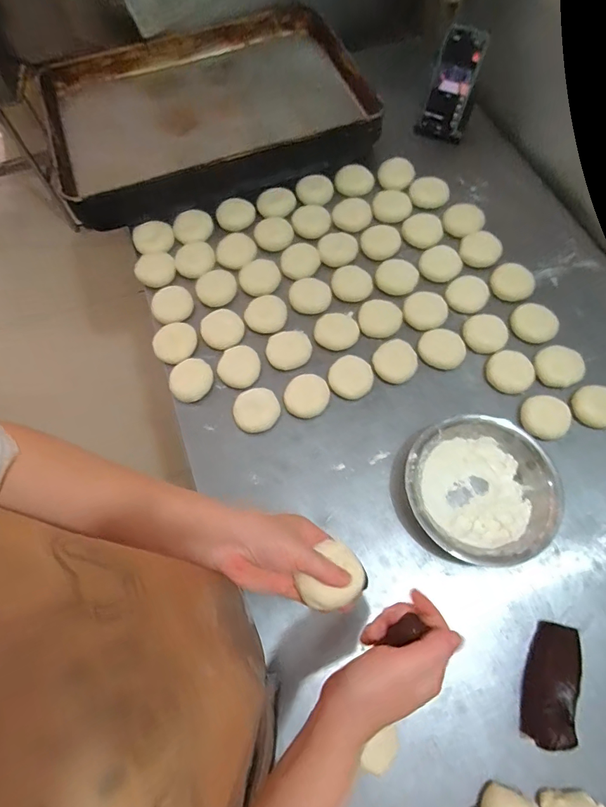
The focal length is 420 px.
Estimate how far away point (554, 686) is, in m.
0.467
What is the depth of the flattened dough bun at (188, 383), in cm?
65.2
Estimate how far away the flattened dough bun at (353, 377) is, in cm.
64.6
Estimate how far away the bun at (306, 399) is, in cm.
63.5
